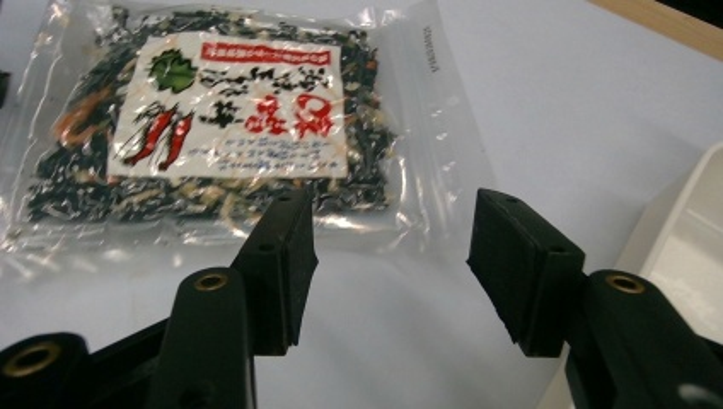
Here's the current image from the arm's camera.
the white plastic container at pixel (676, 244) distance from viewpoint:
20.1 cm
